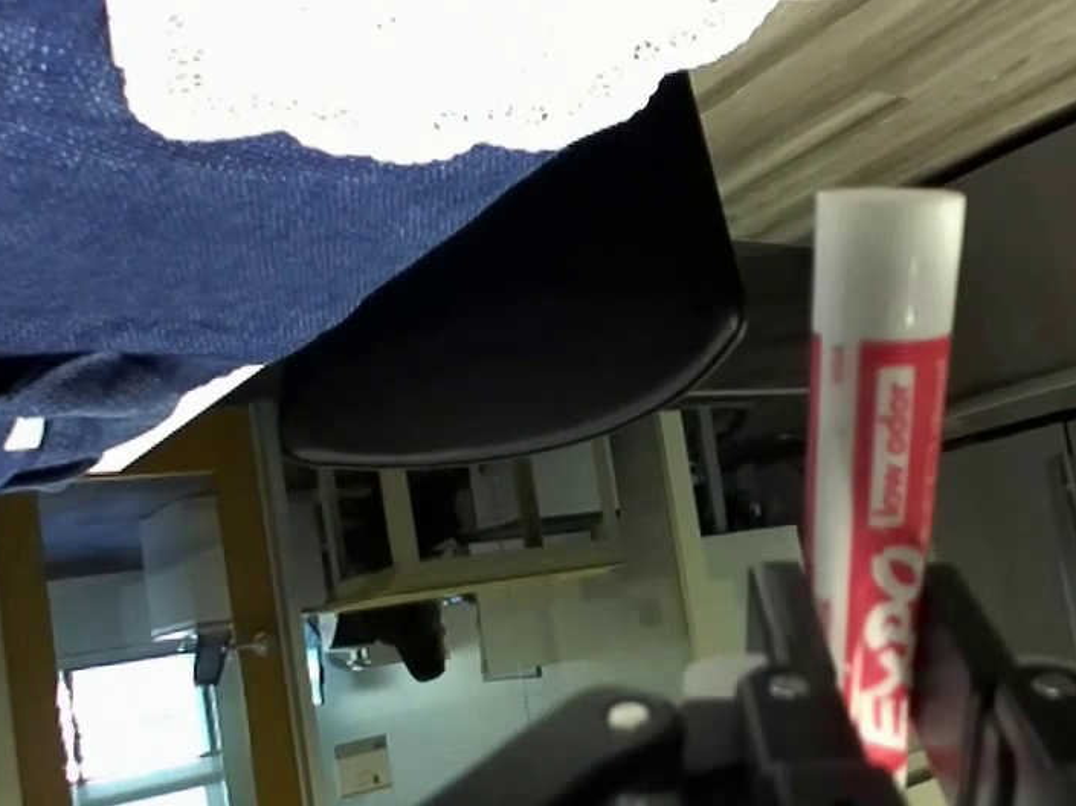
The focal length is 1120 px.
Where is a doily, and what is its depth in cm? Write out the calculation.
Location: (399, 60)
Edges: (116, 63), (704, 63)
Span in the image = 704 − 116 = 588 px
Physical span ≈ 23.4 cm
Depth = focal length × physical span ÷ span in the image = 1120 × 23.4 ÷ 588 = 44.6 cm
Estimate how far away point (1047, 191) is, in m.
3.358
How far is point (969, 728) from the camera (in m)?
0.140
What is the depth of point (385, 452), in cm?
102.2
